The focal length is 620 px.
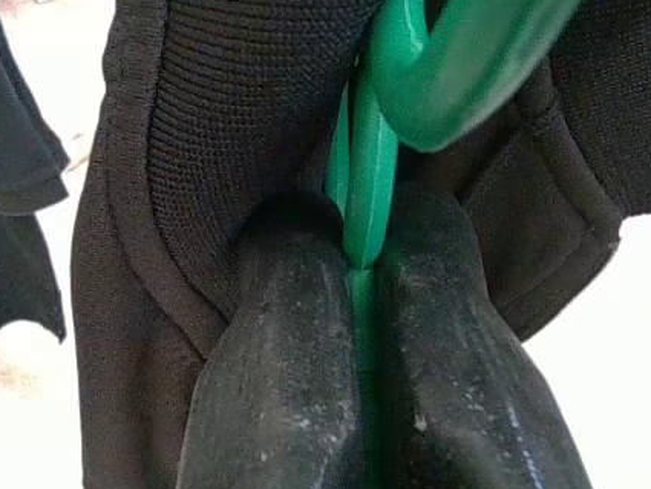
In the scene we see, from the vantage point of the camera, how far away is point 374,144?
7.1cm

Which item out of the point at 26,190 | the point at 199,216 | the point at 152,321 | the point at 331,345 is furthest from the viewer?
the point at 26,190

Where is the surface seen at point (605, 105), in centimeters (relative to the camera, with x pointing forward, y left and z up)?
(9.4, -4.3, 2.1)

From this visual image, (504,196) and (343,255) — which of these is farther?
(504,196)

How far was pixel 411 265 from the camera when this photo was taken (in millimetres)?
72

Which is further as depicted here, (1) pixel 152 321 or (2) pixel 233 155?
(1) pixel 152 321

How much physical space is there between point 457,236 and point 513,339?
1.8cm

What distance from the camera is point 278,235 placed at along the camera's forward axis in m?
0.08

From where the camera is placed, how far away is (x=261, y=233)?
8.3 cm

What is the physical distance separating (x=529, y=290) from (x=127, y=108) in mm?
85

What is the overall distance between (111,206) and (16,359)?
859mm

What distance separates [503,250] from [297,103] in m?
0.06

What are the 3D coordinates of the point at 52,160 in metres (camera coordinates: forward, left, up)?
(0.508, 0.232, 0.072)

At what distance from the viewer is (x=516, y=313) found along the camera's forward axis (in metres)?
0.13

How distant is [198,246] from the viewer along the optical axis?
0.298ft

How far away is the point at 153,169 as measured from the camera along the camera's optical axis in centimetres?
8.2

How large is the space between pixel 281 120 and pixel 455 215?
0.03 m

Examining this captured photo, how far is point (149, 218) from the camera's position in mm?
87

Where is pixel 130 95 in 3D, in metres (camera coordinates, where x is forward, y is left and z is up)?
(0.078, 0.025, 0.019)

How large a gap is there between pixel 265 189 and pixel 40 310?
733 millimetres

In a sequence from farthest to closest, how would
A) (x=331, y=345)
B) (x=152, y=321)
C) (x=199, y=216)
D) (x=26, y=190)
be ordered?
(x=26, y=190) > (x=152, y=321) > (x=199, y=216) > (x=331, y=345)

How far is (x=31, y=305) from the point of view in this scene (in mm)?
728

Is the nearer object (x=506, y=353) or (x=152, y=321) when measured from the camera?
(x=506, y=353)
